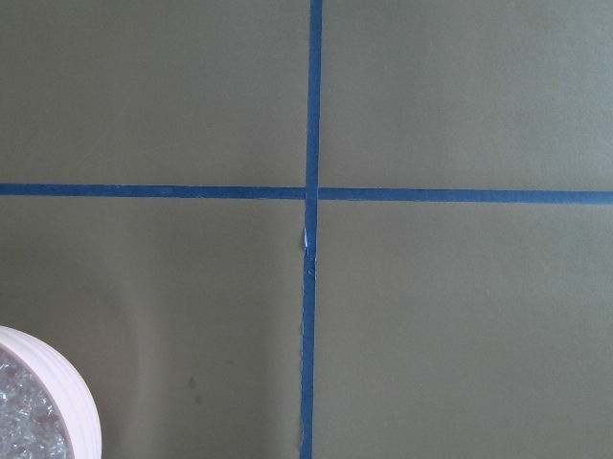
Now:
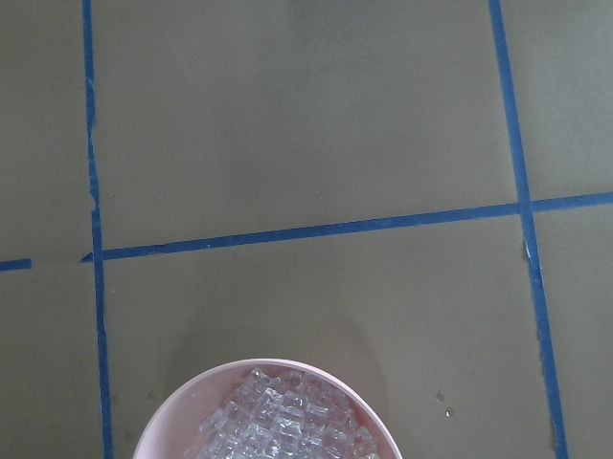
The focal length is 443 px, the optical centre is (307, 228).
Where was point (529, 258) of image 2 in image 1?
[306, 247]
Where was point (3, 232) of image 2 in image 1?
out of view
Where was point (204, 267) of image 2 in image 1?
out of view
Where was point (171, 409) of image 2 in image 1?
out of view
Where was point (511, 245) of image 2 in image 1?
[291, 231]
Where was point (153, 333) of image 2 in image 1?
out of view
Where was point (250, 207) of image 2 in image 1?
[22, 155]
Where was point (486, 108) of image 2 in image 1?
[288, 82]
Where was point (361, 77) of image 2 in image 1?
[164, 29]
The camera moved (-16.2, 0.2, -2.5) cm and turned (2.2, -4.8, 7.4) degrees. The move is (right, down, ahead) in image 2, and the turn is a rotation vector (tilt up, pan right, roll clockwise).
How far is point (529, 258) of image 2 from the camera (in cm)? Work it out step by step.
In image 1: (306, 247)
Lens distortion: small
With the camera's turn undone = (306, 247) rotated by (-2.2, 4.8, -7.4) degrees = (347, 262)
Parallax in x = 347 - 529 = -182 px
Pixels from centre = 347 - 307 = 40 px
Depth = (focal length * move right - pixels from centre * move ahead) / parallax = (443 * (-16.2) - 40 * (-2.5)) / (-182) = (-7176.6 - (-100)) / (-182) = -7076.6 / (-182) = 38.9 cm
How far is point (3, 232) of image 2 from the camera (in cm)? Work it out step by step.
In image 1: out of view, so can't triangulate
Estimated depth: about 45.6 cm
